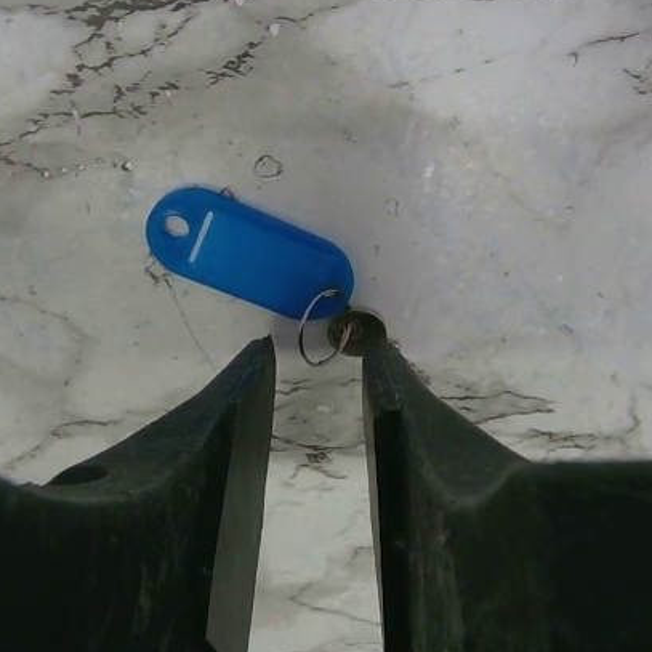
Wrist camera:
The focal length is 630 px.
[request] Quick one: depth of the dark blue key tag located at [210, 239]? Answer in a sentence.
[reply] From where the picture was taken, the dark blue key tag located at [210, 239] is about 14.2 centimetres away.
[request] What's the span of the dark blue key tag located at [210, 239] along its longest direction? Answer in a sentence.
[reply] The overall length of the dark blue key tag located at [210, 239] works out to 4.9 centimetres.
